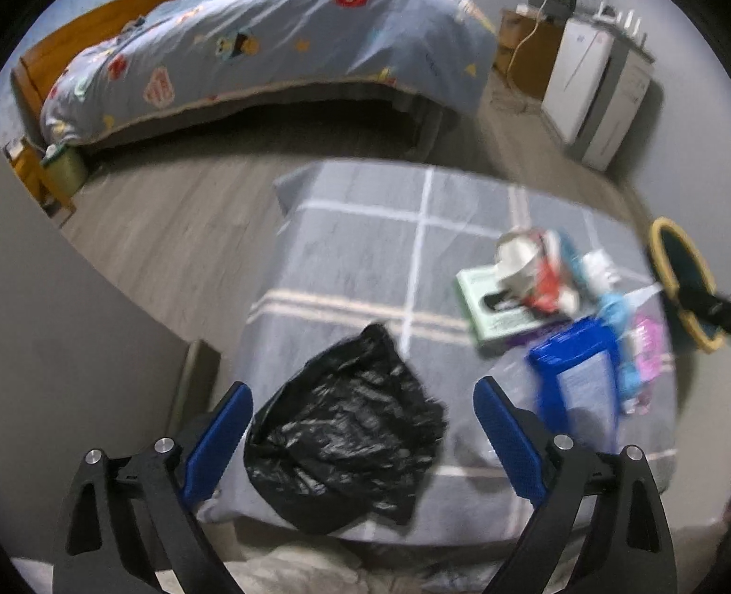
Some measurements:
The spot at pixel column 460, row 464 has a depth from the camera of 0.193 m.
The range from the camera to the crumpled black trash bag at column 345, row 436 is 0.170 m.
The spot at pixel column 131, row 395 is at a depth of 0.251 m.
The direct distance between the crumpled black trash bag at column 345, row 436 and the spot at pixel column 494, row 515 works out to 0.146 m.
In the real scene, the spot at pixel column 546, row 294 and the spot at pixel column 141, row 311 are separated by 0.440 m, point to point.
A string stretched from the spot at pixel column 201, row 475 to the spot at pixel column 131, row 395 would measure 0.309 m.
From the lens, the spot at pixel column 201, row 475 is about 0.062 m away.
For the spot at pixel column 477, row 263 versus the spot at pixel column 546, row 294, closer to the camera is the spot at pixel column 546, row 294.
